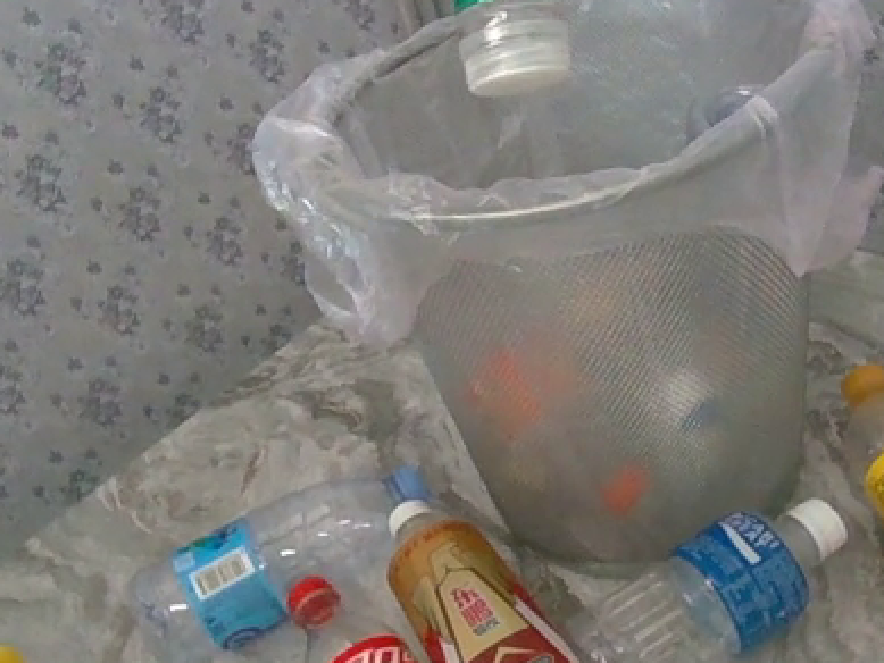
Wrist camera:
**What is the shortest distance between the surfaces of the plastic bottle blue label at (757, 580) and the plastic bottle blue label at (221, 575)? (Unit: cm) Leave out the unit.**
24.4

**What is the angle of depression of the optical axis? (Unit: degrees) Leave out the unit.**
35

